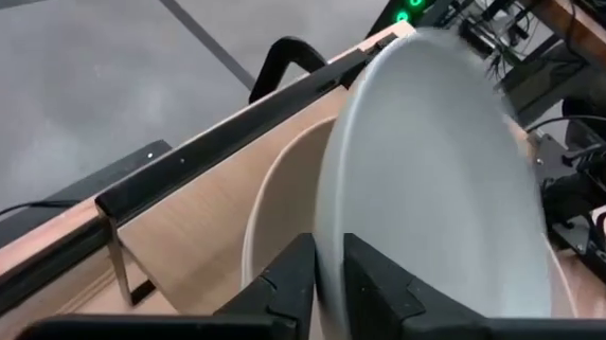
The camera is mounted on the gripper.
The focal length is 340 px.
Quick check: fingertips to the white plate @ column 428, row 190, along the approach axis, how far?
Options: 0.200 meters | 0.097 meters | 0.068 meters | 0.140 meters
0.068 meters
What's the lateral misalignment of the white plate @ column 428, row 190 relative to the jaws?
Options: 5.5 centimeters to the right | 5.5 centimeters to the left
5.5 centimeters to the right
